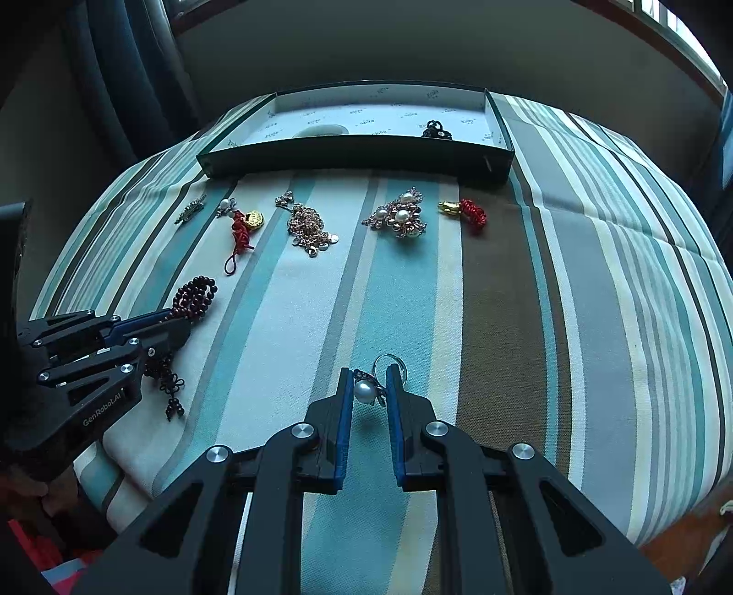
Of pixel (470, 195) and pixel (370, 104), the one with the larger depth is pixel (370, 104).
The distance of pixel (370, 104) from pixel (481, 398) is about 0.41 m.
The camera's distance to pixel (458, 339) comes out to 0.15 m.
The segment joining pixel (470, 195) and pixel (458, 339) has a length of 0.13 m.
The distance separating pixel (151, 366) and pixel (502, 400) is roughly 0.22 m.
The camera sees pixel (556, 304) at a depth of 0.15 m.
The camera's distance to pixel (151, 366) comes out to 0.14 m.
